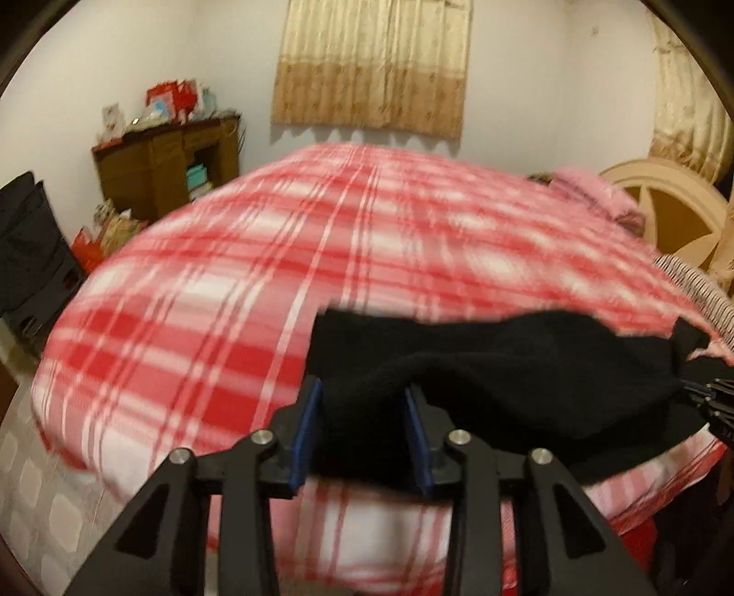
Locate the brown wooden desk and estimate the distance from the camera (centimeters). [169, 169], 124 centimeters
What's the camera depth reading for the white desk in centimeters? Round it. no white desk in this image
